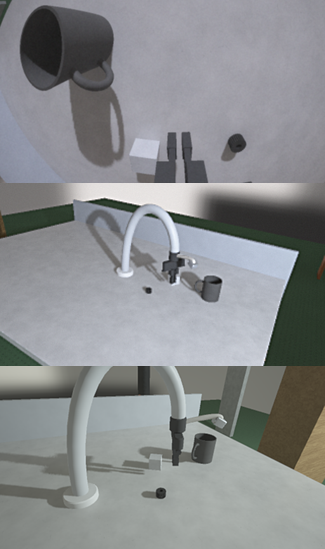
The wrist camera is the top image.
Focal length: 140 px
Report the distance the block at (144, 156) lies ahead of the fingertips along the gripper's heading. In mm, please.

9 mm

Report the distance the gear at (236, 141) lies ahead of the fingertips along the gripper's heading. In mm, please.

27 mm

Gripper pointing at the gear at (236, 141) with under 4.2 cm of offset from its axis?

nope

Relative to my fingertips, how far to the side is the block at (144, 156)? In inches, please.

left 2.0 in

